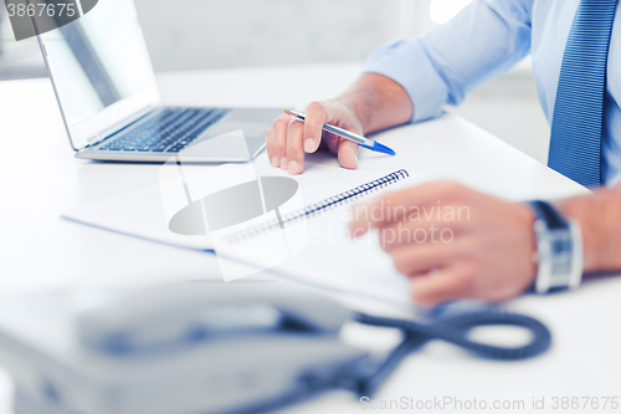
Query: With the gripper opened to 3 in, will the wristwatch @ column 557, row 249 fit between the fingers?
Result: Yes.
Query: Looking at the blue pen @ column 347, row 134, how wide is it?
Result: 1.0 cm.
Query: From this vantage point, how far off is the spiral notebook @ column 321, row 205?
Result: 62.3 cm.
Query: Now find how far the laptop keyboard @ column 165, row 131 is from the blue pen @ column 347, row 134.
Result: 27.3 cm.
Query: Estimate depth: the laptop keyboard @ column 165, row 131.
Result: 90.5 cm.
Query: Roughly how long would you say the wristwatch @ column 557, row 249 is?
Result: 6.6 cm.
